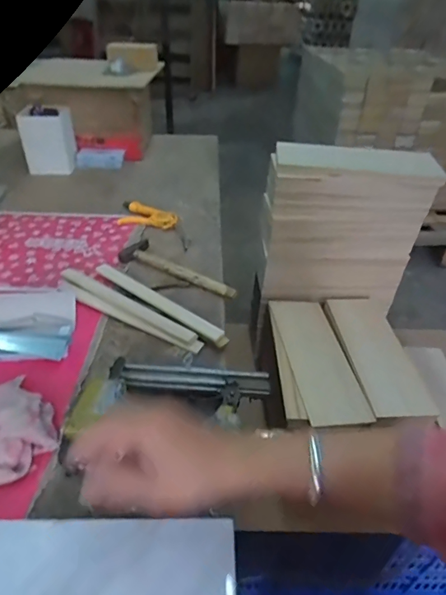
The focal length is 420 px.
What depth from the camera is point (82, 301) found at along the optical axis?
691 millimetres

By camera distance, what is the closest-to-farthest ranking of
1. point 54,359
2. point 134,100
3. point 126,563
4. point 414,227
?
point 126,563 < point 54,359 < point 414,227 < point 134,100

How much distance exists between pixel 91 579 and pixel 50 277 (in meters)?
0.522

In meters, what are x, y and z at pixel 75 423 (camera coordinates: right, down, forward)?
(-0.157, 0.134, 0.443)

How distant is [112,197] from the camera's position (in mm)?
989

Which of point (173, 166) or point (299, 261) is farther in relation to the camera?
point (173, 166)

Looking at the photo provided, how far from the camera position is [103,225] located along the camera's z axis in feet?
2.985

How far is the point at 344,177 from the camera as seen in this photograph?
27.06 inches

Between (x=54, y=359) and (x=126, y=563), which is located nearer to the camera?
(x=126, y=563)

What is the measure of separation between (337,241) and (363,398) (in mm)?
288

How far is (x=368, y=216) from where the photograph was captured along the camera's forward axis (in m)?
0.742

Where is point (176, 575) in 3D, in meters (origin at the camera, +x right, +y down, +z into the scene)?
(-0.043, 0.260, 0.389)

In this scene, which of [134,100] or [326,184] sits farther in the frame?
[134,100]

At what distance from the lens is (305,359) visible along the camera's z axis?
702 millimetres

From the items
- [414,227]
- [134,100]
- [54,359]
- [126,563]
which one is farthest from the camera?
[134,100]

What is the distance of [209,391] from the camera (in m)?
0.533

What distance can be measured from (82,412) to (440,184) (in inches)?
26.22

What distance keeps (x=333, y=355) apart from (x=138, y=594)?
1.537ft

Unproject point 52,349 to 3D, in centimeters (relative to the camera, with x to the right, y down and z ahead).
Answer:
(-24.6, 7.5, 59.8)

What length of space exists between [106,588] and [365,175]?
25.45 inches

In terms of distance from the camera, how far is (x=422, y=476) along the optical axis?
31.2 centimetres

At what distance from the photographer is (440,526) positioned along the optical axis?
0.316m

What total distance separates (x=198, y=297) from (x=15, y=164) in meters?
0.762
